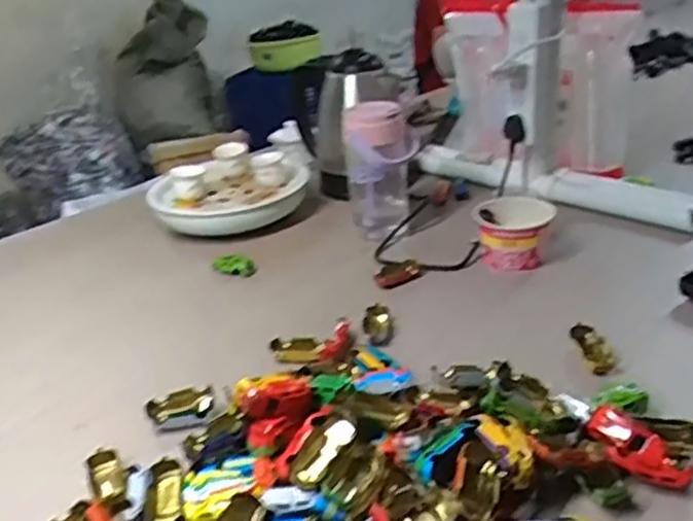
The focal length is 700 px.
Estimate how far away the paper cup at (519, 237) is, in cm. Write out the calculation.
Edge pixels: (472, 213), (556, 213)
True size ≈ 10.7 cm
Size in the image = 556 − 472 = 84 px
Depth = focal length × true size / size in the image = 700 × 10.7 / 84 = 89.2 cm
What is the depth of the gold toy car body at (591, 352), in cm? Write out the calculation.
Edge pixels: (579, 322), (610, 372)
True size ≈ 5.7 cm
Size in the image = √((610 − 579)² + (372 − 322)²) = 59 px
Depth = focal length × true size / size in the image = 700 × 5.7 / 59 = 67.6 cm
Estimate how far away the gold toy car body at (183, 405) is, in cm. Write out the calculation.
Edge pixels: (145, 412), (214, 397)
True size ≈ 6.8 cm
Size in the image = √((214 − 145)² + (412 − 397)²) = 71 px
Depth = focal length × true size / size in the image = 700 × 6.8 / 71 = 67.0 cm
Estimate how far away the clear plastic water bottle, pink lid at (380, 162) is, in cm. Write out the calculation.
Edge pixels: (368, 101), (383, 239)
True size ≈ 19.3 cm
Size in the image = √((383 − 368)² + (239 − 101)²) = 139 px
Depth = focal length × true size / size in the image = 700 × 19.3 / 139 = 97.2 cm
